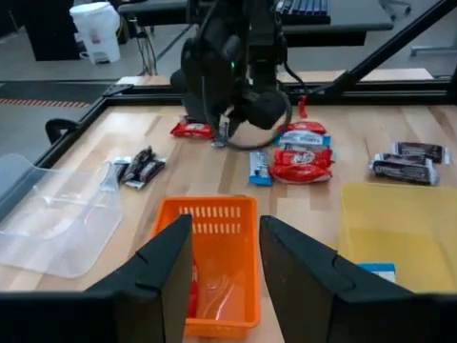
> Between the orange basket near (225, 222) and the yellow bin near (415, 227), which object is the farther one from the gripper's fingertips?
the yellow bin
> which direction does the orange basket near (225, 222) need to be dragged to reach the red candy wrapper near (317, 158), right or left?
right
> To get the red candy wrapper onto the orange basket near (225, 222), is the required image direction down or up?
down
